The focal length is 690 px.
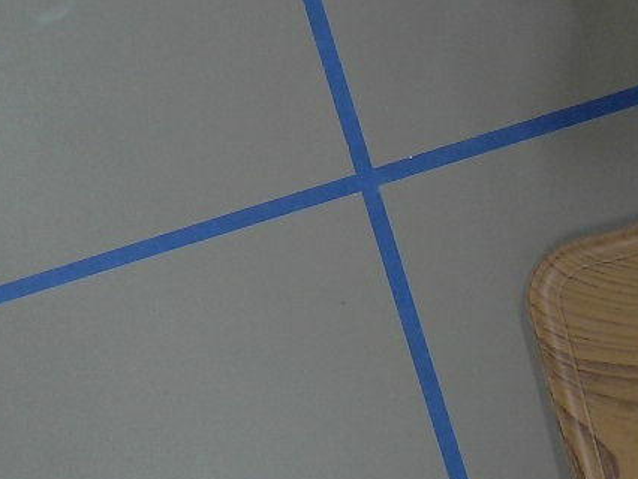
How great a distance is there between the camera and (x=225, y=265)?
39.2 centimetres

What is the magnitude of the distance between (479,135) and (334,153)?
0.263 ft

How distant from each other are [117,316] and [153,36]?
0.520 ft

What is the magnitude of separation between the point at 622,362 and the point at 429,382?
0.102 m

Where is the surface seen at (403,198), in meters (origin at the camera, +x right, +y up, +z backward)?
(0.047, 0.023, -0.384)

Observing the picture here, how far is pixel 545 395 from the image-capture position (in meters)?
0.379

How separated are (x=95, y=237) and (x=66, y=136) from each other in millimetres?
59

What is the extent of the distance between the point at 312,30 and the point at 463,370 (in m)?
0.206

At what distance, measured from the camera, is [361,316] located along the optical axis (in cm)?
38.7

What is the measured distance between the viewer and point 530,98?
377 mm

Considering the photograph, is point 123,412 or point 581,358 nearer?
point 581,358

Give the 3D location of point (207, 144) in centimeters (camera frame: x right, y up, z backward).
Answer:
(-6.2, 5.3, -39.1)

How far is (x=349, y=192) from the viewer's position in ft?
1.267

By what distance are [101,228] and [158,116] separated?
7.1cm

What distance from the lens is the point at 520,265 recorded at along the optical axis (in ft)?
1.244

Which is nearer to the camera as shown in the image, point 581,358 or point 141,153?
point 581,358

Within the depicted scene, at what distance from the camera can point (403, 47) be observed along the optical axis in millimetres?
382

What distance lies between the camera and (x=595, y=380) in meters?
0.362

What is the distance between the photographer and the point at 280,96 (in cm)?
38.8

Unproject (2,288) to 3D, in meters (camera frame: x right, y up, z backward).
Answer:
(-0.181, -0.028, -0.402)

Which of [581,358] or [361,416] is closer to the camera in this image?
[581,358]
